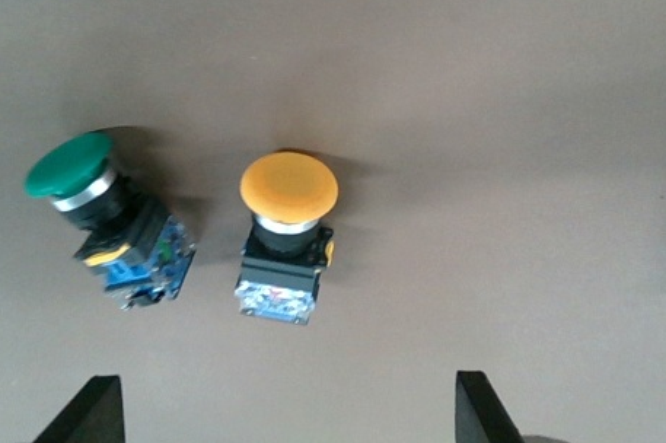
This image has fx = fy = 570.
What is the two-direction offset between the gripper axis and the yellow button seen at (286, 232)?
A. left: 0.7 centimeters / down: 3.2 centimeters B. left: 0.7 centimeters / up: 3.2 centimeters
B.

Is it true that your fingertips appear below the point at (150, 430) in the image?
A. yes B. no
B.

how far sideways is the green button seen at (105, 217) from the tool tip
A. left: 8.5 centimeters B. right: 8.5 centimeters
A.

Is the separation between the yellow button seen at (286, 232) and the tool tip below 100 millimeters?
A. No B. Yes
B.

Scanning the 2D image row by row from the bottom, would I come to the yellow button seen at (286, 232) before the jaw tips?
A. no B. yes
A.

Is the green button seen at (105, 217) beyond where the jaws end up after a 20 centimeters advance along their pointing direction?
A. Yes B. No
B.

